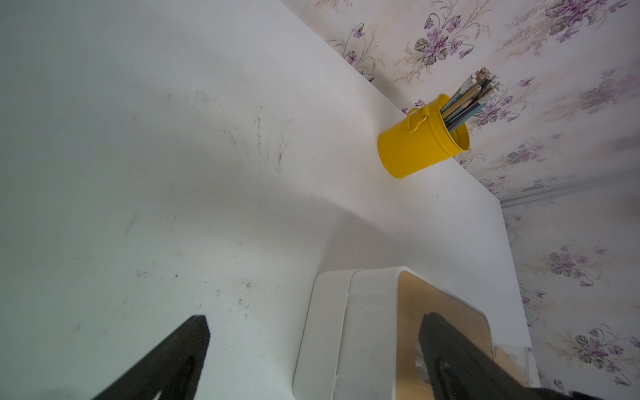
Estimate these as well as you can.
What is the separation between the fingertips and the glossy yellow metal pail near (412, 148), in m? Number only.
0.336
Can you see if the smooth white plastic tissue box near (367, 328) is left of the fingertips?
no
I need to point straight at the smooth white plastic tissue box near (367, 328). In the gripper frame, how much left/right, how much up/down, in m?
right: 0.041, down: 0.080
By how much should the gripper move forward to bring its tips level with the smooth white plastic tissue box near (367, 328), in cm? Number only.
5.3
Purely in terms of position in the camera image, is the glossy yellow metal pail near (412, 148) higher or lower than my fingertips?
higher
